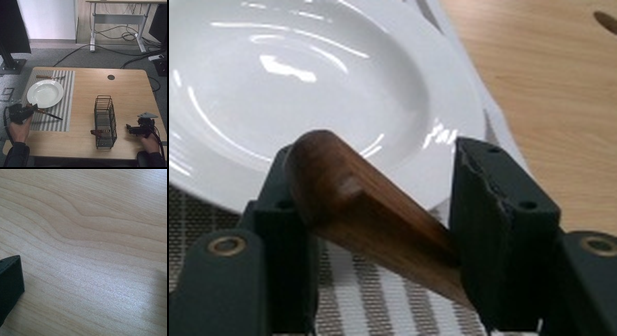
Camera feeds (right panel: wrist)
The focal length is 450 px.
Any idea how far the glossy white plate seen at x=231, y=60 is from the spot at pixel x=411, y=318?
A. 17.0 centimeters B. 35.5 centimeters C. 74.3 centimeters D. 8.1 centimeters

A. 17.0 centimeters

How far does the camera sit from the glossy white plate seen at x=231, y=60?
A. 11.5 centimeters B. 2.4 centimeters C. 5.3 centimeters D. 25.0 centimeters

D. 25.0 centimeters

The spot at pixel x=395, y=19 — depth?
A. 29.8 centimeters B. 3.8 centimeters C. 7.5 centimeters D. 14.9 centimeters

A. 29.8 centimeters

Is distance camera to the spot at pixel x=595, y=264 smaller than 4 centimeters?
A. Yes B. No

B. No

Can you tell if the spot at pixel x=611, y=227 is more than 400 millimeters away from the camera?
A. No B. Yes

A. No

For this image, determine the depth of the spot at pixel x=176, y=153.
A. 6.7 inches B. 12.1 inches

A. 6.7 inches

